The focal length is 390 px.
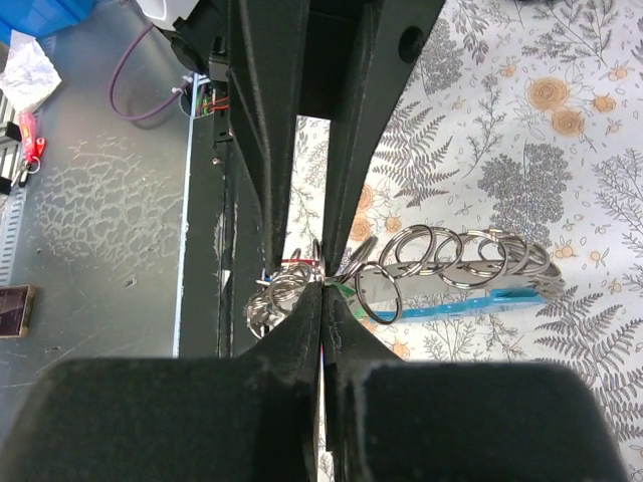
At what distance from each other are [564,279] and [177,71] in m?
0.615

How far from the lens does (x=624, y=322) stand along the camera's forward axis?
0.356 meters

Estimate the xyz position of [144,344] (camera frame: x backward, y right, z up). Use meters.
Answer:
(-0.517, -0.239, -0.131)

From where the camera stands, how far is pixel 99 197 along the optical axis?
612 mm

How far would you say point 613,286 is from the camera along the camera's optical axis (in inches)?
14.40

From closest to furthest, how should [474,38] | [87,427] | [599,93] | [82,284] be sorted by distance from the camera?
1. [87,427]
2. [599,93]
3. [474,38]
4. [82,284]

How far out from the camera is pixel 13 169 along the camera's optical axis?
0.700m

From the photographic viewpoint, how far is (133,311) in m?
0.536

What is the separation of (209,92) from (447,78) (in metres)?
0.346

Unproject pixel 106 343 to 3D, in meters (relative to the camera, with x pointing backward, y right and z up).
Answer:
(-0.537, -0.300, -0.136)

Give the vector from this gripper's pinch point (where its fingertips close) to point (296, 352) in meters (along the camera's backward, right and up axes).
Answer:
(0.066, -0.005, -0.004)

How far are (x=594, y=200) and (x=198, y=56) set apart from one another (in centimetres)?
46.3

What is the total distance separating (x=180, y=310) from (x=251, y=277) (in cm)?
10.9

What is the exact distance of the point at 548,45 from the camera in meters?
0.442

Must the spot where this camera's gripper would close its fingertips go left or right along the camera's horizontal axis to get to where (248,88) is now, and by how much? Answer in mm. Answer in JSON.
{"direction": "left", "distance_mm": 27}

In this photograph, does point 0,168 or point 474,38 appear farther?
point 0,168

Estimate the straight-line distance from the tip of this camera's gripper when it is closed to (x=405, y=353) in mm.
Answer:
291

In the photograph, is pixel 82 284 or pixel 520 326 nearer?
pixel 520 326

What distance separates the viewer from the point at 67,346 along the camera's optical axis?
21.99 inches

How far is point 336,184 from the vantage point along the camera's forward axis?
0.138 metres

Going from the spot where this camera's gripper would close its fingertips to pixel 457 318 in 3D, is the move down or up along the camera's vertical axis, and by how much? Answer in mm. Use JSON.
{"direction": "down", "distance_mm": 57}

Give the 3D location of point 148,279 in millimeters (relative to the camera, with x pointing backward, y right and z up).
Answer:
(-540, -244, -47)

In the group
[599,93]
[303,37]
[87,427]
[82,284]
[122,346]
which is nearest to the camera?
[87,427]

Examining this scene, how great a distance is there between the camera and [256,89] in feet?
0.385

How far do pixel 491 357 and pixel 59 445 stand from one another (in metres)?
0.410

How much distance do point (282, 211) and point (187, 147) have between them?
504 millimetres

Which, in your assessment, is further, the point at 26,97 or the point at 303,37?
the point at 26,97
